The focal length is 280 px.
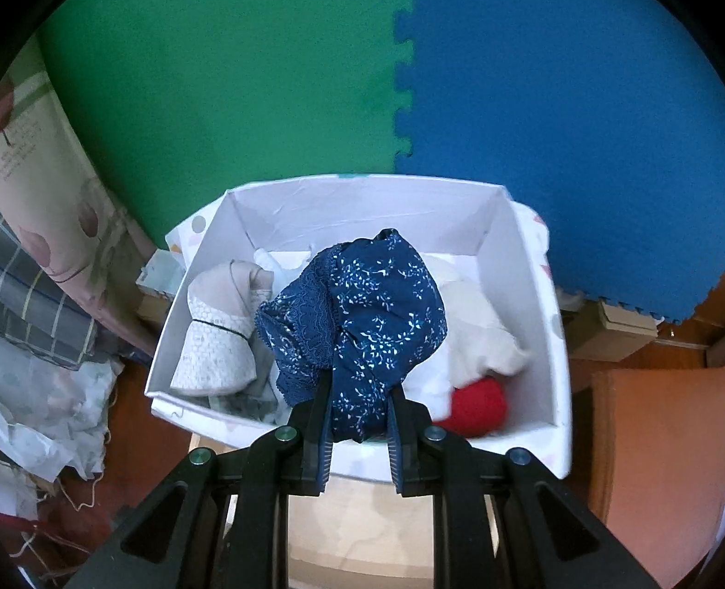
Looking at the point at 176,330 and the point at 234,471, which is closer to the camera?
the point at 234,471

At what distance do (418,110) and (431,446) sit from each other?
476mm

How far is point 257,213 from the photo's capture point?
0.344m

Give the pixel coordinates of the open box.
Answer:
[523, 279]

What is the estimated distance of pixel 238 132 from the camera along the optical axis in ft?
1.457

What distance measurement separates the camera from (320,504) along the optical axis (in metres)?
0.330

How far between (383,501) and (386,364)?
36.0 cm

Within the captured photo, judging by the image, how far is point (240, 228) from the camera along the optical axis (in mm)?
346

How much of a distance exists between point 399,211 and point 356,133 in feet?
0.745

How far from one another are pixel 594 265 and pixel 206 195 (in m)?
0.979

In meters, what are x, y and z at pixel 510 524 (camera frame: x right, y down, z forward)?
(0.038, 0.058, 0.046)

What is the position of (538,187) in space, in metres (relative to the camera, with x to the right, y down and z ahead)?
(0.337, -0.208, 0.441)

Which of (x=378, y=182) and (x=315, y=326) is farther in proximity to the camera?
(x=378, y=182)

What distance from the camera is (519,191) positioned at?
18.24 inches

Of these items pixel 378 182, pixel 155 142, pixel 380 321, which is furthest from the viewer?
pixel 155 142

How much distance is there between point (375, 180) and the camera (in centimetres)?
30.2

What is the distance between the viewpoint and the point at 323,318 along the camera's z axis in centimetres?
11.2

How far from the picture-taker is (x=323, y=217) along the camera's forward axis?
345 mm

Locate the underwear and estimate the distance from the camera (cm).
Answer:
(375,307), 10.7 cm
